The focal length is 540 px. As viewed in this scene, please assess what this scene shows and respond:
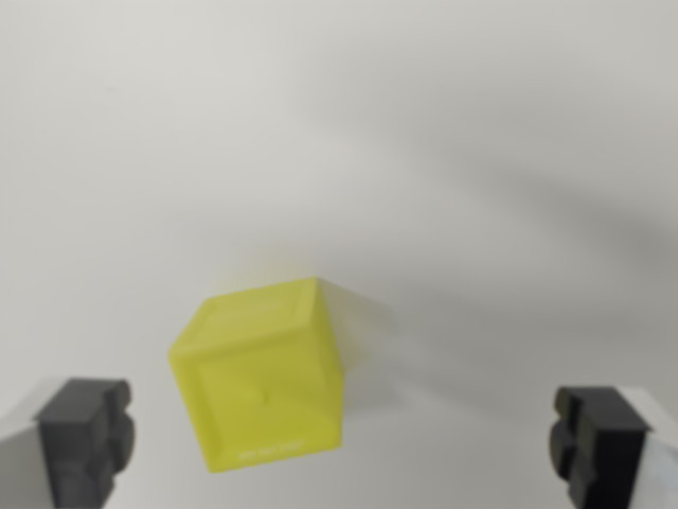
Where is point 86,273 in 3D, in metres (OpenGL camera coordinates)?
(-0.118, -0.008, -0.244)

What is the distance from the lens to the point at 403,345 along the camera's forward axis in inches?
9.98

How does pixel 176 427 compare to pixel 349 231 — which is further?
pixel 176 427

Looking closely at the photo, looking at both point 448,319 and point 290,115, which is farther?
point 448,319

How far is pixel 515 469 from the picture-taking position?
27.1 cm

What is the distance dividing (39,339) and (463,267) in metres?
0.200

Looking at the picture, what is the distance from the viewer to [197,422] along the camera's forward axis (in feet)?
0.677

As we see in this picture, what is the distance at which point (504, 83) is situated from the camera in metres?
0.222

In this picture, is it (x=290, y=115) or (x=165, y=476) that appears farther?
(x=165, y=476)

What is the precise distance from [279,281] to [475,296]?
0.296 ft

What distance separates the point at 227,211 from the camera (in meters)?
0.237

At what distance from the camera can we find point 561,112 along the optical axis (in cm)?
22.5

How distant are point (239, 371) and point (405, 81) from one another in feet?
0.438

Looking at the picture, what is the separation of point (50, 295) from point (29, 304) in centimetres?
1.1

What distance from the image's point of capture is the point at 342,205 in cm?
23.6

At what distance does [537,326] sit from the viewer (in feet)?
0.822

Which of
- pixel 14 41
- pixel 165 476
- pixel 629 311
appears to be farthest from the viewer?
pixel 165 476

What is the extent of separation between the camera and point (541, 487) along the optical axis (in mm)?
273

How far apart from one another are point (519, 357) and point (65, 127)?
0.226 meters

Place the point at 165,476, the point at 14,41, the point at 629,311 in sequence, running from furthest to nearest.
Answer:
the point at 165,476, the point at 629,311, the point at 14,41

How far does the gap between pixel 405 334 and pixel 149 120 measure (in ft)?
0.482

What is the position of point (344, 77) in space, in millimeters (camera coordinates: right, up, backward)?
(-1, 73, -222)

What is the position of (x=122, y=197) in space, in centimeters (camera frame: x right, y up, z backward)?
(-9.8, 2.6, -23.5)
